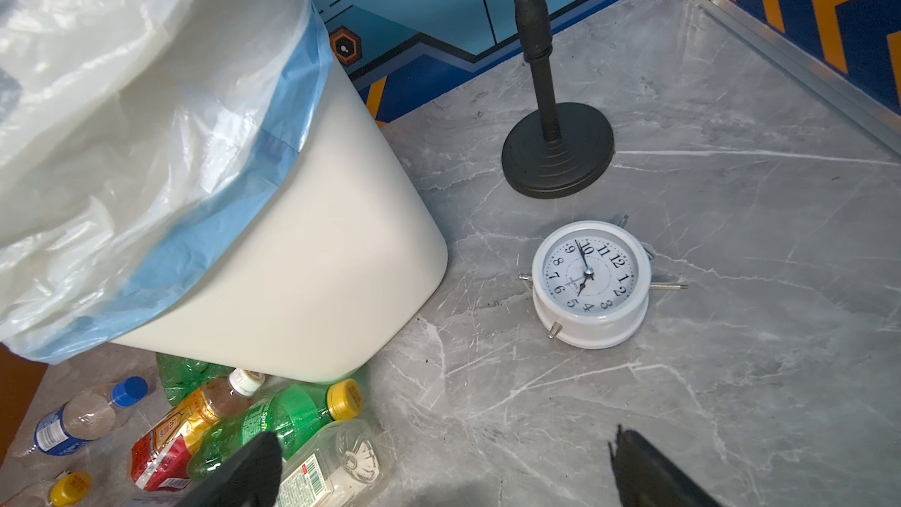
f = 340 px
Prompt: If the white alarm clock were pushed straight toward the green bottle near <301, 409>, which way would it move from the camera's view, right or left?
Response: left

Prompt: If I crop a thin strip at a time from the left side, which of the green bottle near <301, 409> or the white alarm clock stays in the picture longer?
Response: the white alarm clock

